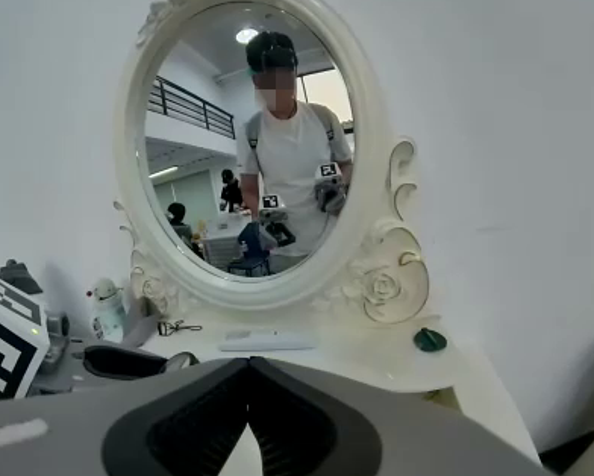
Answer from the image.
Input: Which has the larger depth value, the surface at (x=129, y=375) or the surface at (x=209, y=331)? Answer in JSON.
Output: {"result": "surface at (x=209, y=331)"}
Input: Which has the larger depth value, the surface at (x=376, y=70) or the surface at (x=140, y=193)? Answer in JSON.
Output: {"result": "surface at (x=140, y=193)"}
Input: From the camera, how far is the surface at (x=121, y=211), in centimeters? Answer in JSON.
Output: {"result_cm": 44.0}
